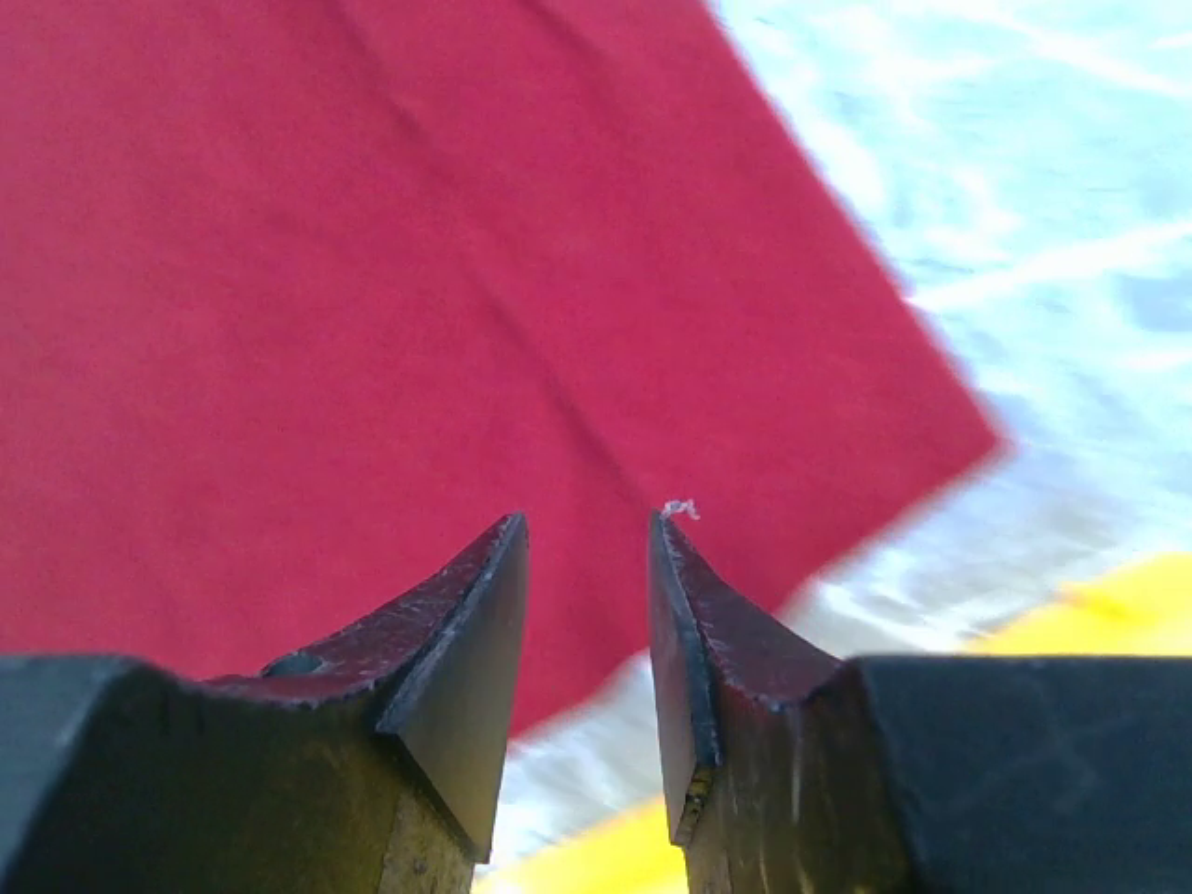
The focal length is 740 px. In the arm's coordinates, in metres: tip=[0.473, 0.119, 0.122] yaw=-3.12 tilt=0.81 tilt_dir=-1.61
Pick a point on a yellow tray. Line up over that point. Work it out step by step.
Yellow tray: pixel (1131, 613)
Going straight down, the gripper lands at: (579, 476)
Error right in the image: about 0.190 m
Error up in the image: about -0.047 m
Image right, in the arm's axes = (cos(yaw), sin(yaw)) = (cos(-3.12), sin(-3.12)) = (-1.000, -0.022)
Image up, in the arm's axes = (-sin(yaw), cos(yaw)) = (0.022, -1.000)
Move = error right * image right + error up * image up = 0.190 * (-1.000, -0.022) + (-0.047) * (0.022, -1.000) = (-0.191, 0.043) m
Goal = tip + move = (0.473, 0.119) + (-0.191, 0.043) = (0.282, 0.162) m
Distance to move = sqrt((-0.191)^2 + 0.043^2) = 0.196 m
Lined up to begin with (within 0.02 m)? 0.196 >= 0.02, so no
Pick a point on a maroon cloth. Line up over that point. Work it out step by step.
Maroon cloth: pixel (369, 278)
Going straight down, the gripper lands at: (579, 476)
Error right in the image: about -0.070 m
Error up in the image: about 0.068 m
Image right, in the arm's axes = (cos(yaw), sin(yaw)) = (cos(-3.12), sin(-3.12)) = (-1.000, -0.022)
Image up, in the arm's axes = (-sin(yaw), cos(yaw)) = (0.022, -1.000)
Move = error right * image right + error up * image up = -0.070 * (-1.000, -0.022) + 0.068 * (0.022, -1.000) = (0.071, -0.066) m
Goal = tip + move = (0.473, 0.119) + (0.071, -0.066) = (0.544, 0.053) m
Distance to move = sqrt(0.071^2 + (-0.066)^2) = 0.097 m
Lined up to begin with (within 0.02 m)? 0.097 >= 0.02, so no
